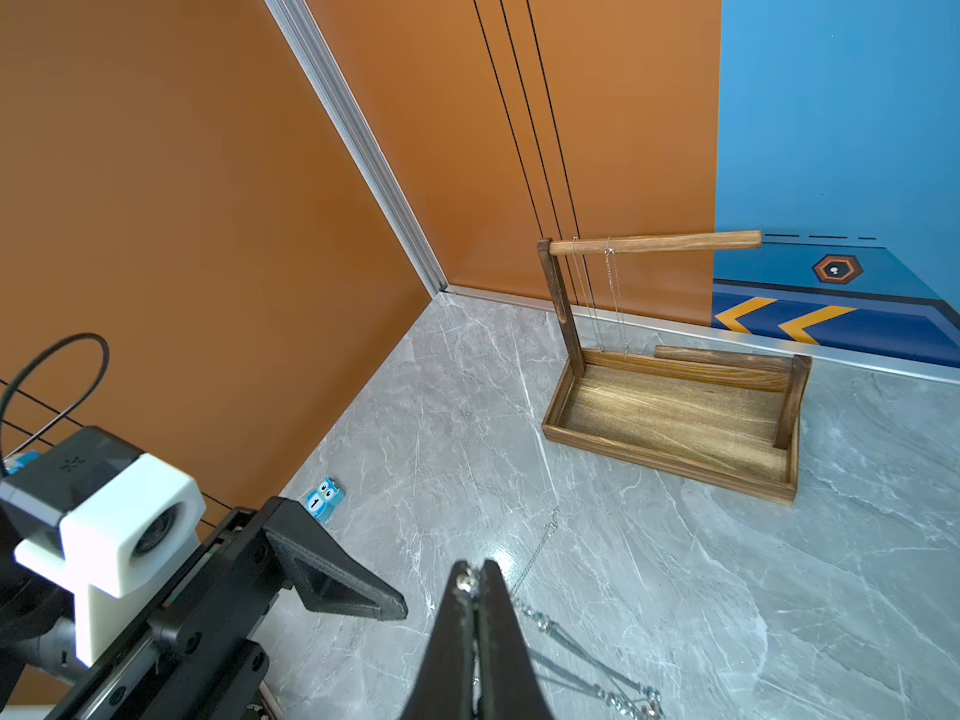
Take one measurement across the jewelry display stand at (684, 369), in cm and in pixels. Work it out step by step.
Actual span ≈ 32.1 cm
Edge pixels: (563, 372), (810, 366)
Apparent span = √((810 − 563)² + (372 − 366)²) = 247 px
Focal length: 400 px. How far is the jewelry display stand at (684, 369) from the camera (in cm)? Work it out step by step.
Depth = focal length × actual span / apparent span = 400 × 32.1 / 247 = 52.0 cm
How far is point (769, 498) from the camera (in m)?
0.465
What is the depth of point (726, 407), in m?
0.553
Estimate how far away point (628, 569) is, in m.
0.480
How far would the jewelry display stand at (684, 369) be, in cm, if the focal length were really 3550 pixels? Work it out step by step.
Depth = focal length × actual span / apparent span = 3550 × 32.1 / 247 = 461.4 cm
